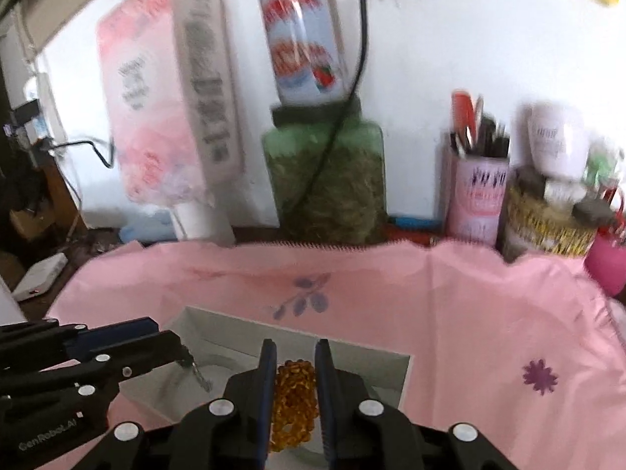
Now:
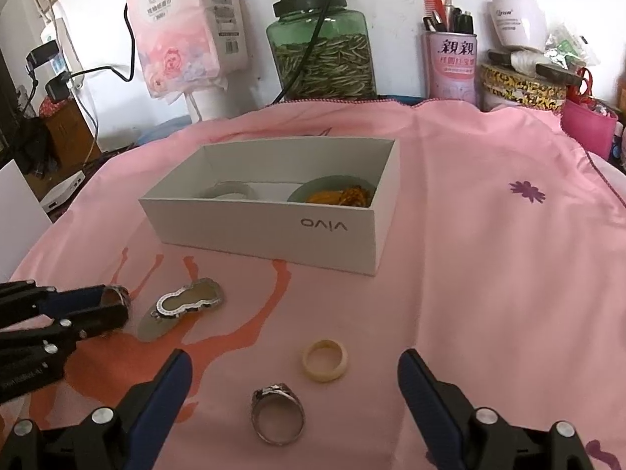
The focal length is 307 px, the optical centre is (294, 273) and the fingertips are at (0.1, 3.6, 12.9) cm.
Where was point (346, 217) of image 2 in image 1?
out of view
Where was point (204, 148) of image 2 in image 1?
[187, 310]
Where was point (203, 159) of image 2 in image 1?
[186, 320]
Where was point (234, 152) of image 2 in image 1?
[221, 325]
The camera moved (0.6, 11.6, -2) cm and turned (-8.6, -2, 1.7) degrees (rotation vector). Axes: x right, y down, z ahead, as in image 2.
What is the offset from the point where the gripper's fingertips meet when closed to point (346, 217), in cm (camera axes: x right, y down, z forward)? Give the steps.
Match in image 1: out of view, so can't triangulate
Depth by eye ≈ 15.2 cm
Right of the camera ≈ 2.7 cm
Down from the camera ≈ -2.9 cm
From the fingertips = (right, down, depth) - fingertips = (2.7, -2.9, 15.2) - (0.1, 3.6, 12.9) = (2.6, -6.5, 2.3) cm
Would the fingertips close on that exact spot? no
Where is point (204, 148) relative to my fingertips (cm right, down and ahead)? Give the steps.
Match in image 1: (187, 310)
Lens distortion: too large to triangulate
Depth by eye ≈ 27.2 cm
Right of the camera ≈ -8.8 cm
Down from the camera ≈ -12.1 cm
From the fingertips = (right, down, depth) - fingertips = (-8.8, -12.1, 27.2) - (0.1, 3.6, 12.9) = (-8.9, -15.7, 14.3) cm
Would the fingertips close on that exact spot? no
